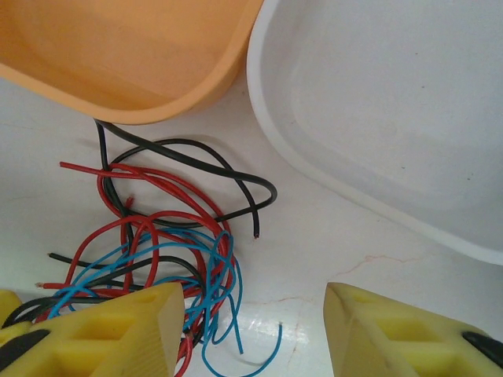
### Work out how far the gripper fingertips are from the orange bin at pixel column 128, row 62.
approx. 161 millimeters

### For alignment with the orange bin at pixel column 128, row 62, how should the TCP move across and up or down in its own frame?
left 76 millimeters; up 57 millimeters

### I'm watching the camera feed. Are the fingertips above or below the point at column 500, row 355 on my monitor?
above

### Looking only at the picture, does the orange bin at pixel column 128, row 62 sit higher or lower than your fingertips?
higher

